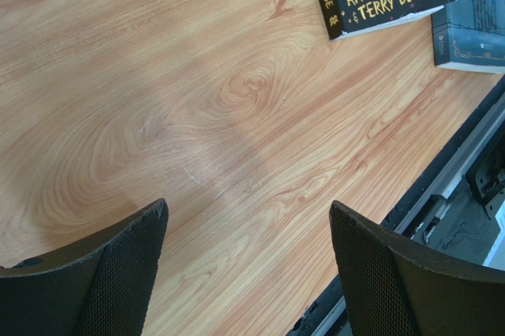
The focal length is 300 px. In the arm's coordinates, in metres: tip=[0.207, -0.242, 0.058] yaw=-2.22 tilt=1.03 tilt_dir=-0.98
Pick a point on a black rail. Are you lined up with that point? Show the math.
Black rail: at (461, 141)
Spot straight below the gripper: (209, 205)
Error right in the picture ≈ 0.320 m
Error up in the picture ≈ 0.071 m
Picture right, in the arm's axes = (cos(yaw), sin(yaw)) = (cos(-2.22), sin(-2.22)) = (-0.605, -0.797)
Picture up, in the arm's axes = (-sin(yaw), cos(yaw)) = (0.797, -0.605)
Move = error right × picture right + error up × picture up = 0.320 × (-0.605, -0.797) + 0.071 × (0.797, -0.605) = (-0.137, -0.298) m
Target = tip + move = (0.207, -0.242) + (-0.137, -0.298) = (0.070, -0.540) m
Length of the move = √((-0.137)² + (-0.298)²) = 0.328 m
Lined up (within 0.02 m)? 0.328 ≥ 0.02, so no
